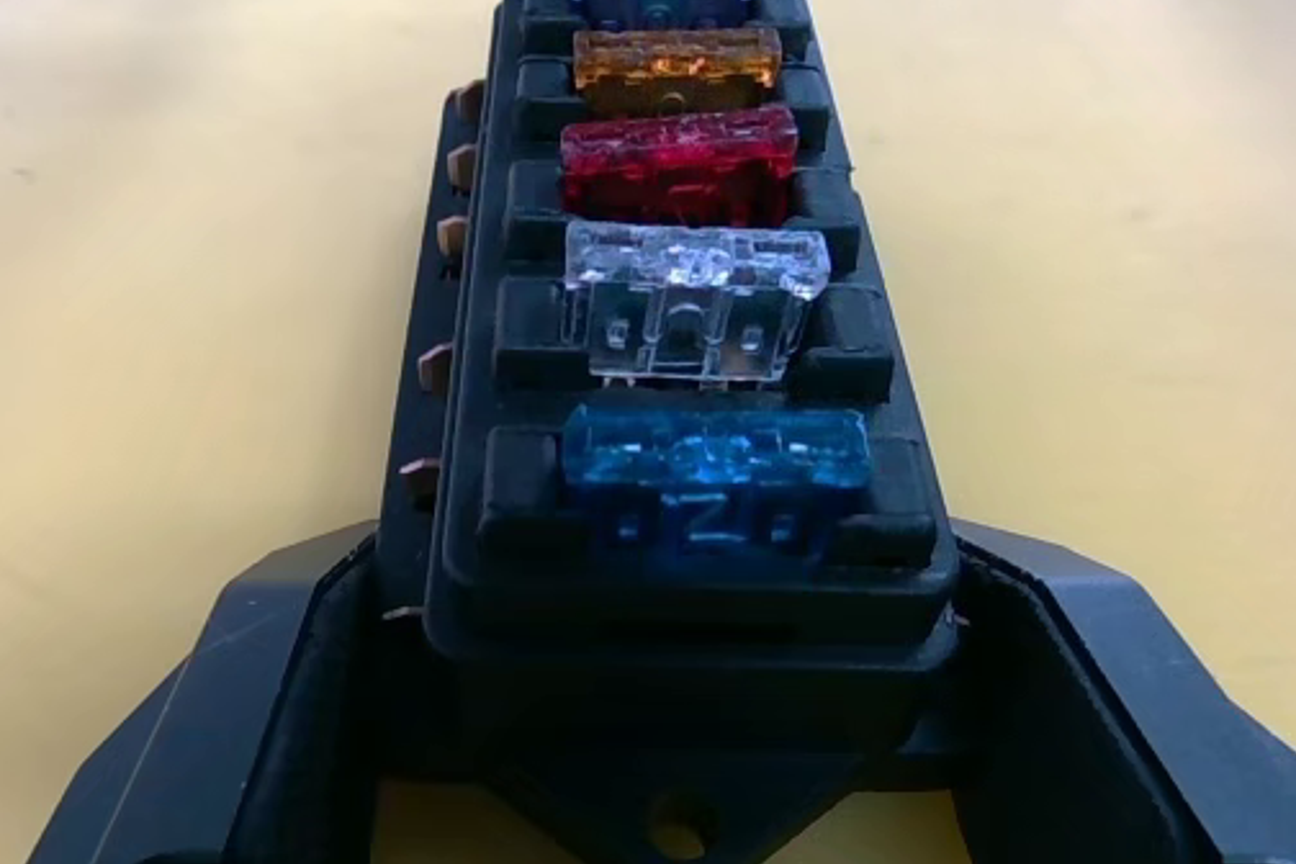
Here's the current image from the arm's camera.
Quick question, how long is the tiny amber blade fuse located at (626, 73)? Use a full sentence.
At full length, the tiny amber blade fuse located at (626, 73) measures close to 2.2 centimeters.

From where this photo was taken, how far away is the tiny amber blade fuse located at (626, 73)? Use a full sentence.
From the viewpoint of this photo, the tiny amber blade fuse located at (626, 73) is 10.8 centimeters away.

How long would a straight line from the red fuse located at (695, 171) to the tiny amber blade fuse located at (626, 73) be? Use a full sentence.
Taking depth into account, the red fuse located at (695, 171) and the tiny amber blade fuse located at (626, 73) are 1.6 centimeters apart.

